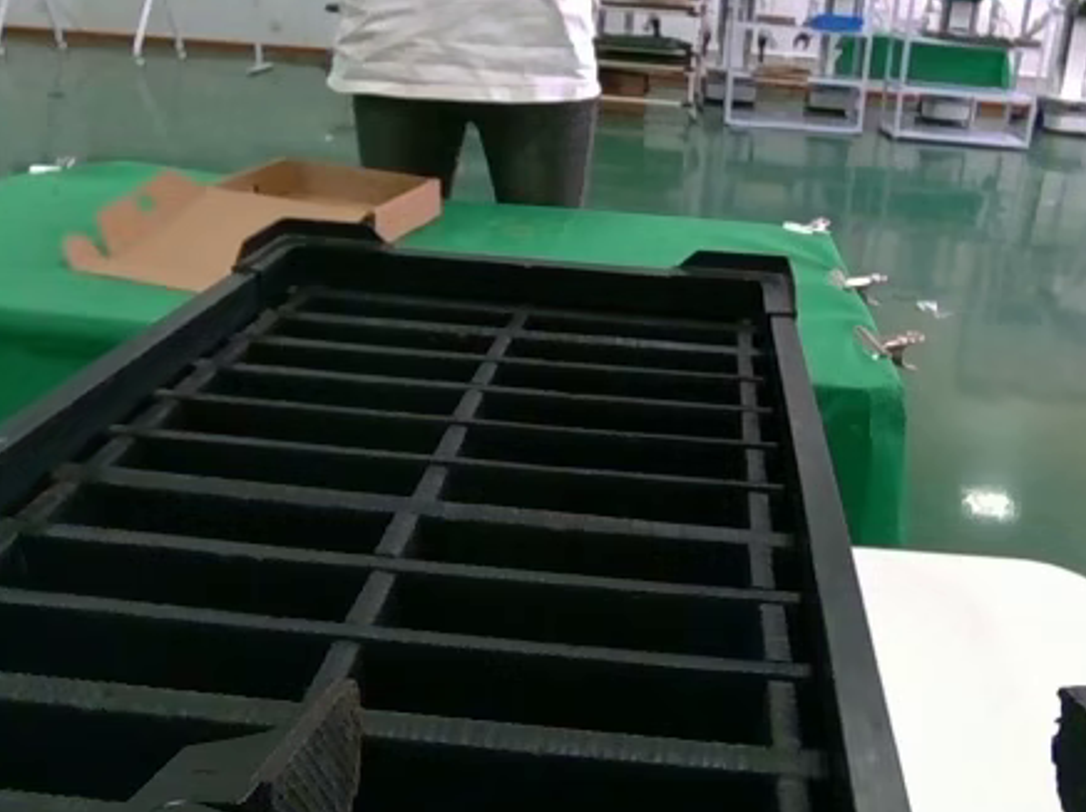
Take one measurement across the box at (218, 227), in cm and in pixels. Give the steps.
Physical span ≈ 44.5 cm
Edge pixels: (63, 244), (441, 203)
Apparent span = sqrt((441 - 63)^2 + (244 - 203)^2) = 380 px
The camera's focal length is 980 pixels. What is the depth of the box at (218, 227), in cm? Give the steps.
Distance from the camera = focal length * physical span / apparent span = 980 * 44.5 / 380 = 114.8 cm
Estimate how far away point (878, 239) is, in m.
4.035
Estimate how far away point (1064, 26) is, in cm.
613.7
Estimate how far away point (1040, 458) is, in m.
2.316
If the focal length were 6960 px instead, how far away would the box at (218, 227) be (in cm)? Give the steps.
Distance from the camera = focal length * physical span / apparent span = 6960 * 44.5 / 380 = 815.1 cm
